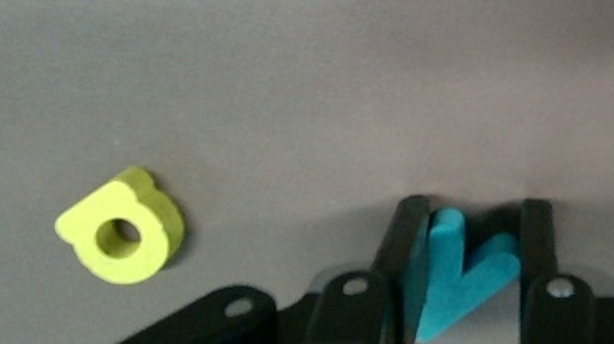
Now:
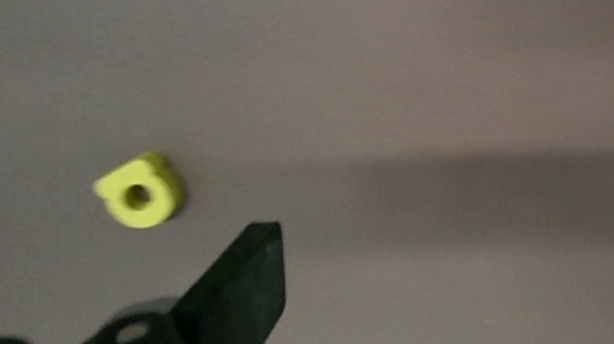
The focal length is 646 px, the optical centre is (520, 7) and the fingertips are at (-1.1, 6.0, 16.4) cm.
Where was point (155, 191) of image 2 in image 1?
[144, 227]
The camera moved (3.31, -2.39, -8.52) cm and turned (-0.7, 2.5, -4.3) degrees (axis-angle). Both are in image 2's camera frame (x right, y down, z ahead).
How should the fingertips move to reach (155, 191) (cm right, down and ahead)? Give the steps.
In image 1: (144, 227)
Lens distortion: small
Without the rotation = (144, 227) rotated by (0.7, -2.5, 4.3) degrees = (91, 194)
Parallax in x = 91 - 155 = -64 px
Pixels from centre = 91 - 520 = -429 px
Depth = (focal length × move right - pixels from centre × move ahead) / parallax = (646 × 3.31 - (-429) × (-8.52)) / (-64) = (2138.26 - 3655.08) / (-64) = -1516.82 / (-64) = 23.7 cm
Right of the camera ≈ -13.5 cm
Down from the camera ≈ 6.9 cm
From the fingertips = (right, down, depth) - fingertips = (-13.5, 6.9, 23.7) - (-1.1, 6.0, 16.4) = (-12.4, 0.9, 7.3) cm
Would the fingertips close on that exact spot? no
